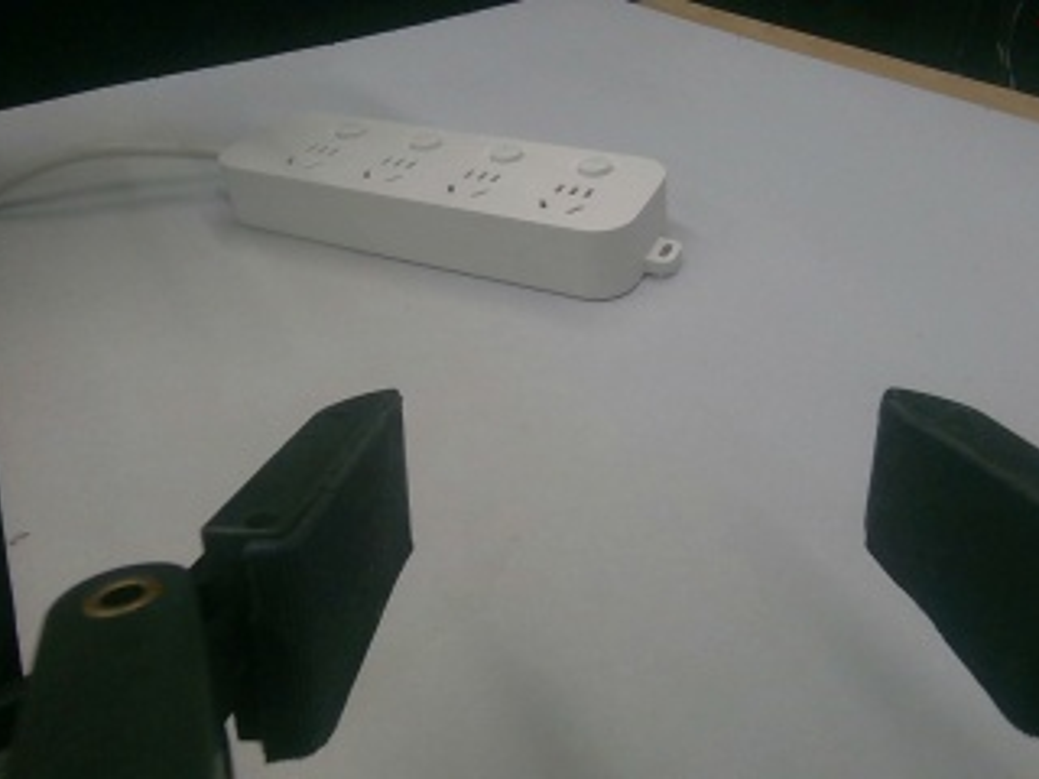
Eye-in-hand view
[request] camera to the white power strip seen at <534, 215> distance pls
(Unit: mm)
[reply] Estimated at 267 mm.
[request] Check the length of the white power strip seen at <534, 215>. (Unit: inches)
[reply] Around 7.7 in, longest side.
